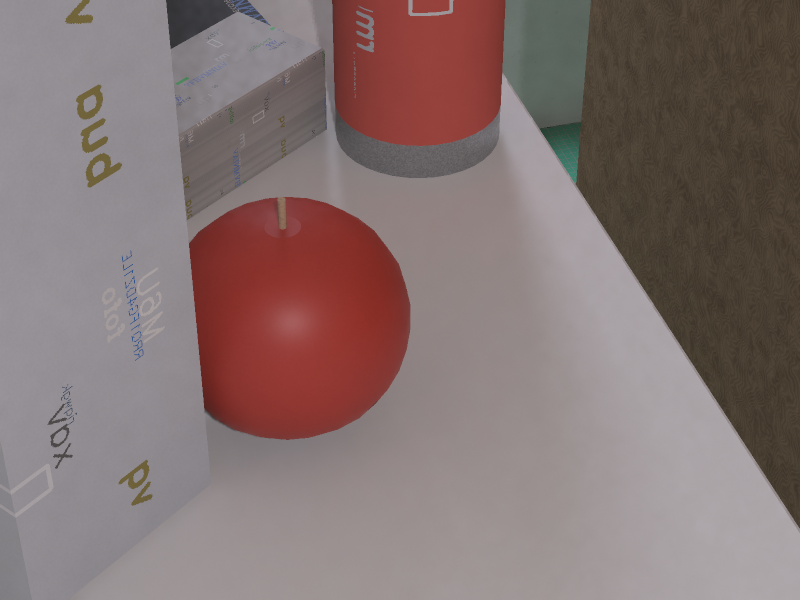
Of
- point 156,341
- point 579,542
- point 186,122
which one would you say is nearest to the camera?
point 156,341

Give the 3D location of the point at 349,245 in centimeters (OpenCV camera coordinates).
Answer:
(-1.5, -1.6, 52.4)

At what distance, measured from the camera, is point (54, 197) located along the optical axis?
428 millimetres

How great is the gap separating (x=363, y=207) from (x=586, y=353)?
0.373ft

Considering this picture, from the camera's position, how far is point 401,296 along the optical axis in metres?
0.534

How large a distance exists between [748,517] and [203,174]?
0.240 m

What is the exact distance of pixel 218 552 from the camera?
0.518m

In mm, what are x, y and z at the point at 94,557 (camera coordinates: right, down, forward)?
(-89, 75, 504)

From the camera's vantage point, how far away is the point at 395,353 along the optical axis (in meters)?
0.531

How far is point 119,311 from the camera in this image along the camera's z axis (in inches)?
18.39

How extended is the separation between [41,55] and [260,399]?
148 millimetres

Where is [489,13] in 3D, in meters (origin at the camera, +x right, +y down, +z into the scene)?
(0.033, -0.105, 0.636)

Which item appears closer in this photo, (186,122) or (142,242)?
(142,242)

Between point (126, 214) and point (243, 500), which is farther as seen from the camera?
point (243, 500)

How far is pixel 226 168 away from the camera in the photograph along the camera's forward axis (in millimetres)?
651

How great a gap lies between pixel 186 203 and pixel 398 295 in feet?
0.455

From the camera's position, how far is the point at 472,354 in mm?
588

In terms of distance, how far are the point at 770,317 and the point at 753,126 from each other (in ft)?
0.403

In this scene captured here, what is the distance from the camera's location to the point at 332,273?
0.515m

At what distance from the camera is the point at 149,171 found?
0.453 metres

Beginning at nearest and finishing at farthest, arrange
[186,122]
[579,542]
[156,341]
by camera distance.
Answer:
[156,341] < [579,542] < [186,122]

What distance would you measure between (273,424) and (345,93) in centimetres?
18.0
